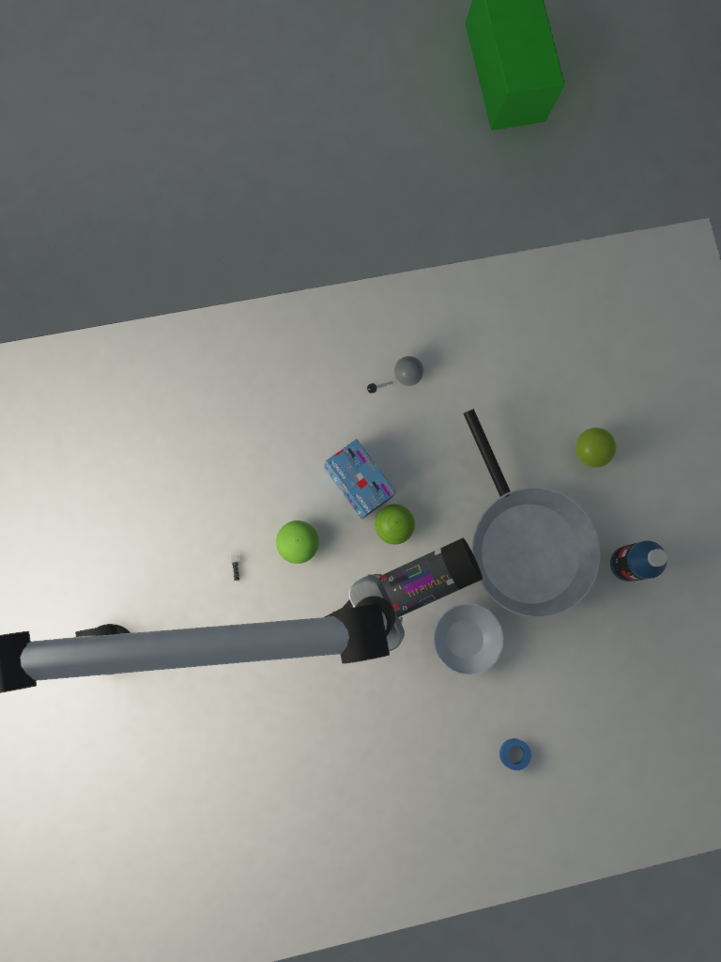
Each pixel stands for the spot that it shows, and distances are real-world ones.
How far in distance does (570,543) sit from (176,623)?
2.434ft

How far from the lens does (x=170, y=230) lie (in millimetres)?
2691

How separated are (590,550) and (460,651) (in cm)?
30.6

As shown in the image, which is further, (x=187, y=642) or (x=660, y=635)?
(x=660, y=635)

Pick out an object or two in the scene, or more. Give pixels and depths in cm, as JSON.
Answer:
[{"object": "bottle", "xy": [638, 561], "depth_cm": 179.5}, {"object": "bowl", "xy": [467, 639], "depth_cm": 187.0}]

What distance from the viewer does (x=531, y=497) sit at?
1.901 m

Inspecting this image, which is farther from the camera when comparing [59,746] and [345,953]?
[345,953]

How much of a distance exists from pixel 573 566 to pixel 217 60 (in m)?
1.752

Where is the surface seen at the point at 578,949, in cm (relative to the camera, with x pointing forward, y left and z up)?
(250.9, -53.8, -115.3)

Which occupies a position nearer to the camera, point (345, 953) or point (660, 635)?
point (660, 635)

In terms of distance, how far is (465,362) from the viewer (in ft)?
6.403

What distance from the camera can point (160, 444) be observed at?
187.8 centimetres

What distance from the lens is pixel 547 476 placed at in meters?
1.932

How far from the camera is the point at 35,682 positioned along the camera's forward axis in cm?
133.2

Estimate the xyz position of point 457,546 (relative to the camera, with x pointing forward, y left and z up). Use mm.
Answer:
(1664, -159, -107)

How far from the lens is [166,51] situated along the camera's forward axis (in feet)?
9.069

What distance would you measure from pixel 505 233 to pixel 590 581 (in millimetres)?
1245

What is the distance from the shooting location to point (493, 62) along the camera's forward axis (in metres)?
2.674
